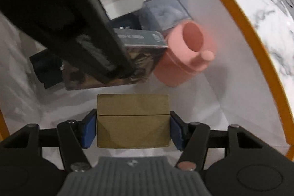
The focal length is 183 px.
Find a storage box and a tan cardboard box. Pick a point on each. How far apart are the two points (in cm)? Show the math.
Storage box: pixel (258, 53), depth ≈ 14.2 cm
Tan cardboard box: pixel (133, 109), depth ≈ 13.1 cm
Offset in the image plane ≈ 12.6 cm
Depth offset = 14.2 - 13.1 = 1.1 cm
Straight-line distance = sqrt(offset in the image plane^2 + depth offset^2) = sqrt(12.6^2 + 1.1^2) = 12.6 cm
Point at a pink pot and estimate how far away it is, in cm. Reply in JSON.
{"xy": [187, 56], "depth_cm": 17.2}
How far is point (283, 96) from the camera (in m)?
0.129
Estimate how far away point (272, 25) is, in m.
0.310
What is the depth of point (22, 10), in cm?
3.5
